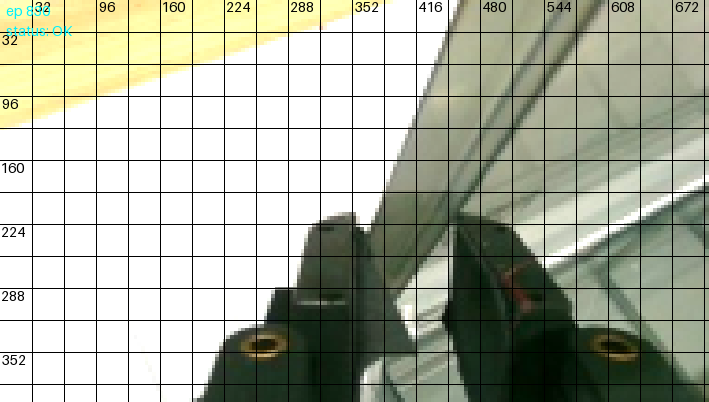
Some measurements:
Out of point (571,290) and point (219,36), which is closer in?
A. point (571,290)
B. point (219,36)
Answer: A
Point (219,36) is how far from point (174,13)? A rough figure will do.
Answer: 3 cm
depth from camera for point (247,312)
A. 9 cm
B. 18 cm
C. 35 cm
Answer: B
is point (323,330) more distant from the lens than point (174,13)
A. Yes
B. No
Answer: B
